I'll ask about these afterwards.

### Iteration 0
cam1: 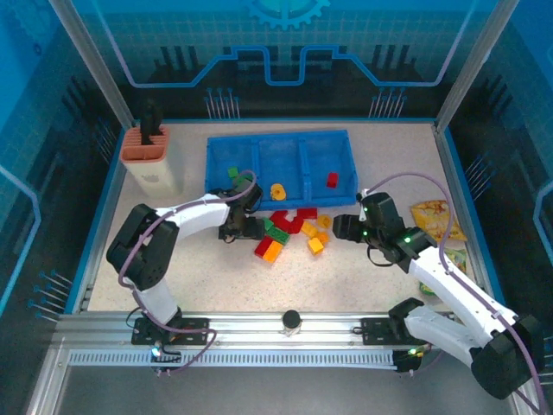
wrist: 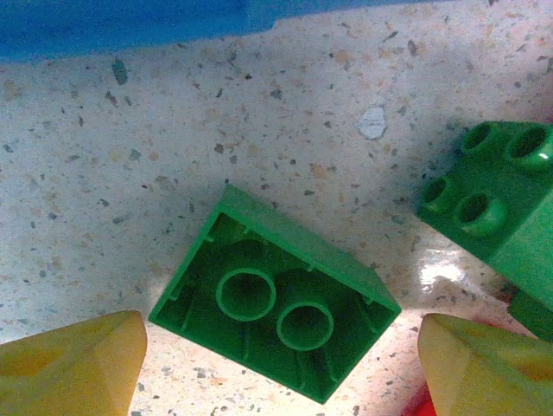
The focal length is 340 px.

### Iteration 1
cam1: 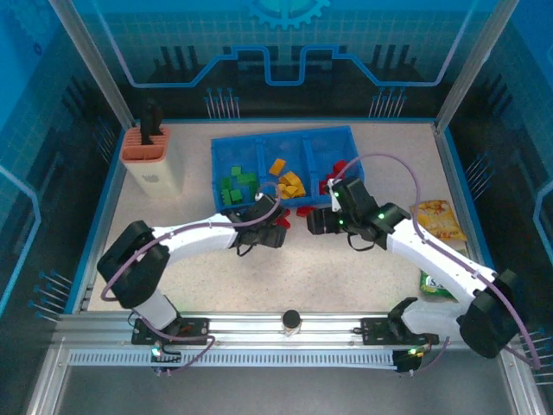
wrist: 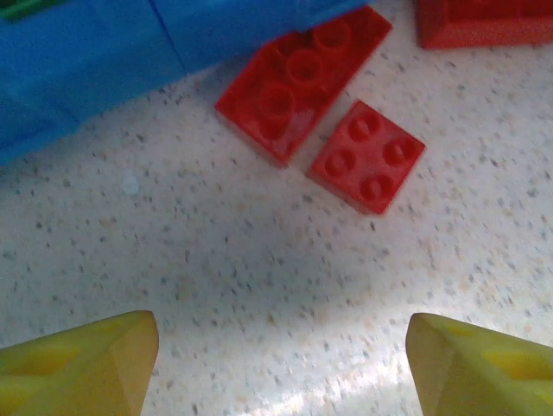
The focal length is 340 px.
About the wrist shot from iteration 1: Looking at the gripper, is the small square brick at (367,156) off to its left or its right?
Right

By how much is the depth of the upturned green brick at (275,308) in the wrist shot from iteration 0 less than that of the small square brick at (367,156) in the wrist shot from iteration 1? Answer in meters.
0.039 meters

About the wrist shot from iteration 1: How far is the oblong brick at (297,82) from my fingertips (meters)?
0.082 meters

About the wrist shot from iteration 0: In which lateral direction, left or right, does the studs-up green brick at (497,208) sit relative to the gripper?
Right

